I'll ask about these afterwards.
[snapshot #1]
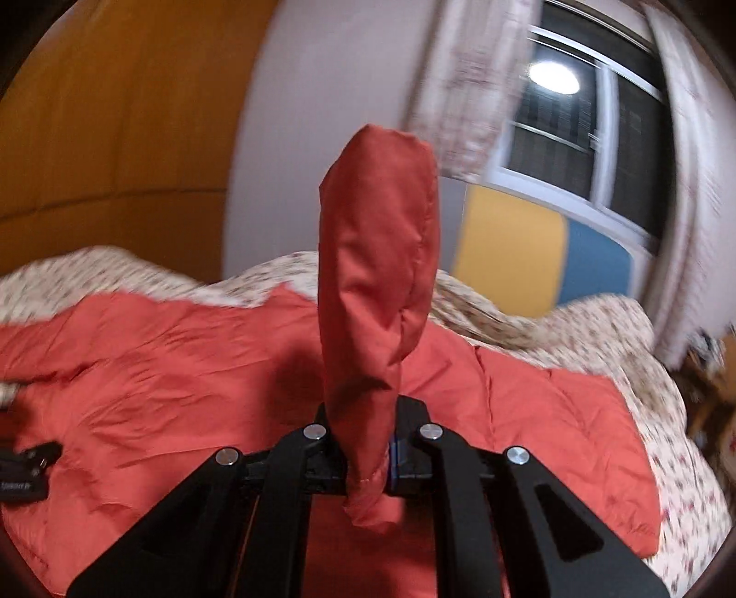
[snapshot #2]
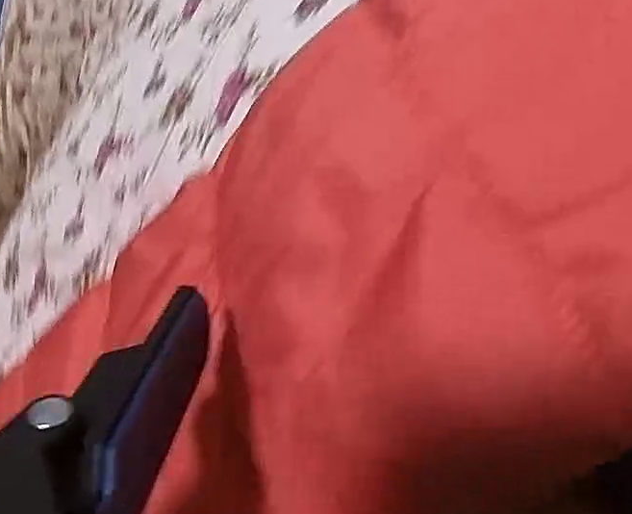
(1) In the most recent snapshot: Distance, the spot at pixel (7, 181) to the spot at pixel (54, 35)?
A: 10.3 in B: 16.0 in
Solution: A
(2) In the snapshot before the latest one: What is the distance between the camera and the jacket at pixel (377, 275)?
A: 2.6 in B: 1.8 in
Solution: A
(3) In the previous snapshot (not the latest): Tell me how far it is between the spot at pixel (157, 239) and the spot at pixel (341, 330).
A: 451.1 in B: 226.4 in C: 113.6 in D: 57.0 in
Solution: D
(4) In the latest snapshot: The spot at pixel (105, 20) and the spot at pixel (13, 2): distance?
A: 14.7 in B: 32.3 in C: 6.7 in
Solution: C
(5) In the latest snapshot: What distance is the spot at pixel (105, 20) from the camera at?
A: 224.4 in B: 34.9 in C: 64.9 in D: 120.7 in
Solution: B
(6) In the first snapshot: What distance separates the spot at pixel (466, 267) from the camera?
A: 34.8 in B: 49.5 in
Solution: A
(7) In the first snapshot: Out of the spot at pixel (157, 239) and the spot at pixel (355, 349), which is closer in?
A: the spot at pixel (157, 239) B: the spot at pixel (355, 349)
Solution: B
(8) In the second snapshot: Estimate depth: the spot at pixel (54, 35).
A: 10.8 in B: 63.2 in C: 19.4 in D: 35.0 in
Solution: D
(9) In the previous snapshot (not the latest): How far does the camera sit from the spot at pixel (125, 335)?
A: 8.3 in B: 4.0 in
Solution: A
